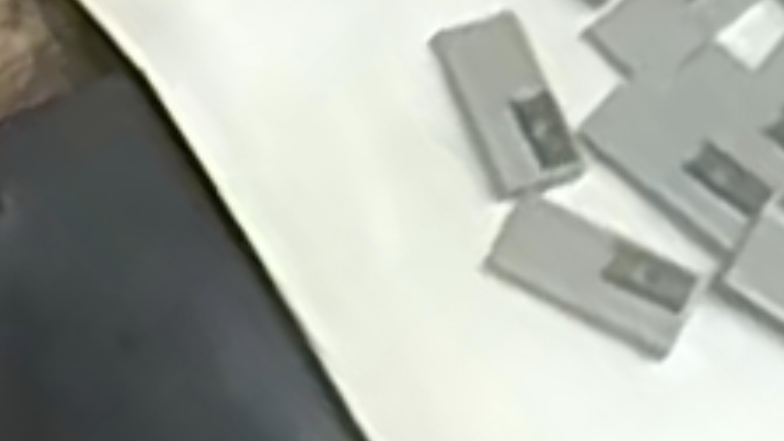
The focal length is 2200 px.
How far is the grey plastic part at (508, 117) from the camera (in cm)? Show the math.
Endpoints: (468, 22), (543, 192)
Real size ≈ 2.8 cm
Size in the image = √((543 − 468)² + (192 − 22)²) = 186 px
Distance from the camera = focal length × real size ÷ size in the image = 2200 × 2.8 ÷ 186 = 33.1 cm
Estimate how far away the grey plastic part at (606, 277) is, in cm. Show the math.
Endpoints: (501, 225), (684, 323)
Real size ≈ 3.0 cm
Size in the image = √((684 − 501)² + (323 − 225)²) = 208 px
Distance from the camera = focal length × real size ÷ size in the image = 2200 × 3.0 ÷ 208 = 31.7 cm
